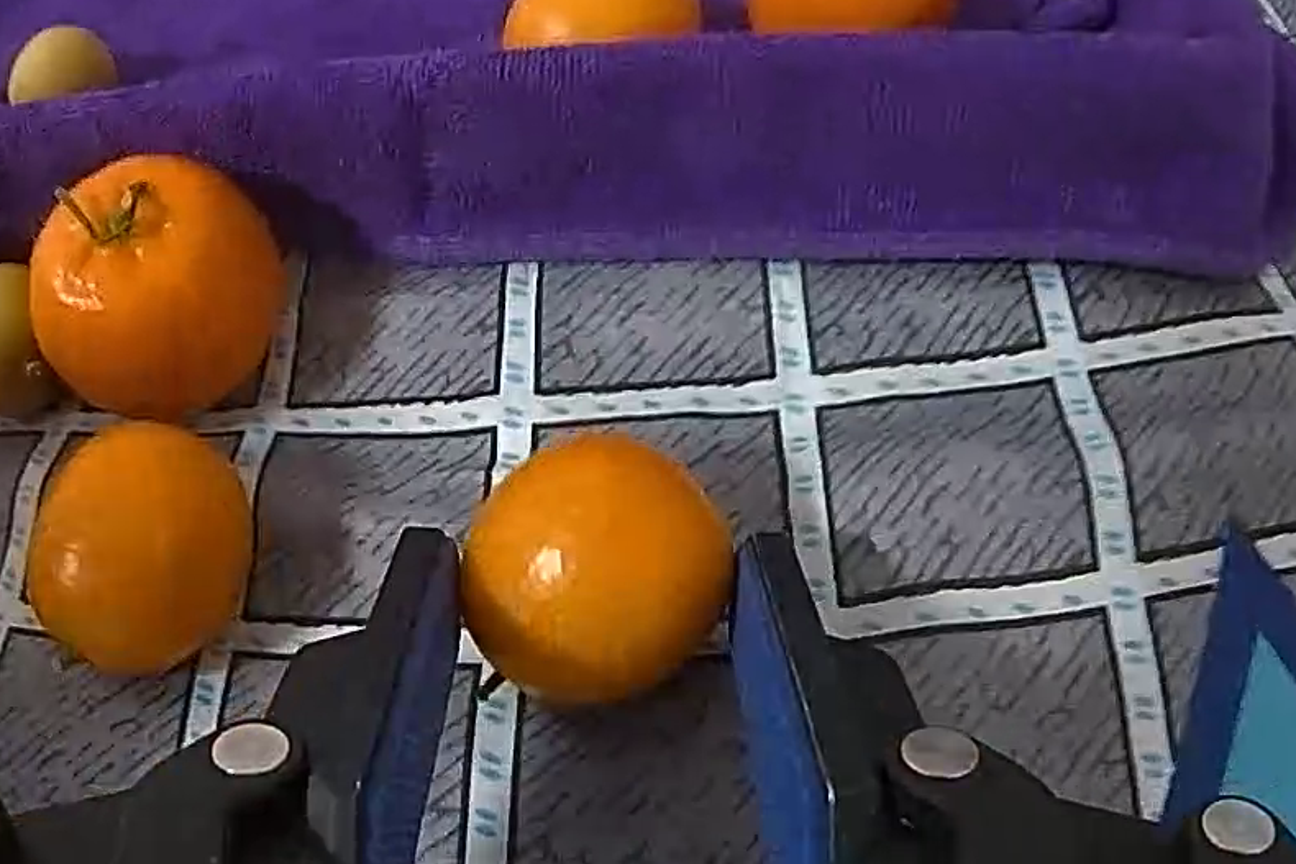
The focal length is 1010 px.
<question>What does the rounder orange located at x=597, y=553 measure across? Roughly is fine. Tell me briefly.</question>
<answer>The rounder orange located at x=597, y=553 measures 3 cm across.</answer>
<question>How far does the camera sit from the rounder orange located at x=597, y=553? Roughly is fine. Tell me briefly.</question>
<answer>The rounder orange located at x=597, y=553 has a depth from the camera of 10 cm.</answer>
